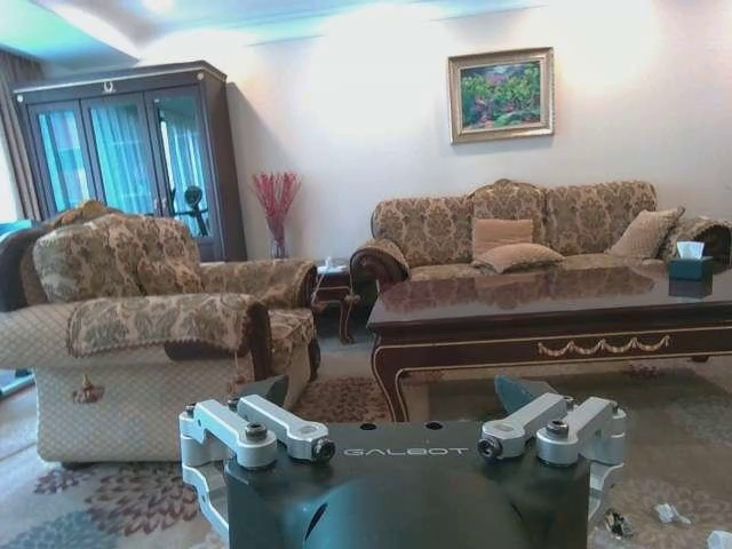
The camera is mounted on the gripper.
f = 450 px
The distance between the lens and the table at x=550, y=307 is 1.66 metres.
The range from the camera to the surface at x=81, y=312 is 1.53 metres.
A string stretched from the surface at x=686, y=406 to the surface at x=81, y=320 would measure 2.36 metres.
